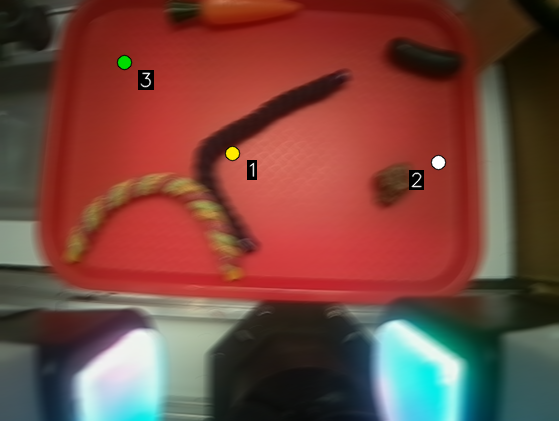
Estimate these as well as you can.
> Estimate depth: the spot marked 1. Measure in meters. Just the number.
0.278
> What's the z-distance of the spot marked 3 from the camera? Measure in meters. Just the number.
0.280
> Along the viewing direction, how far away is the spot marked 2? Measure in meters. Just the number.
0.294
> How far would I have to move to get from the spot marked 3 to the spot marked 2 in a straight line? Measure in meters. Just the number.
0.318
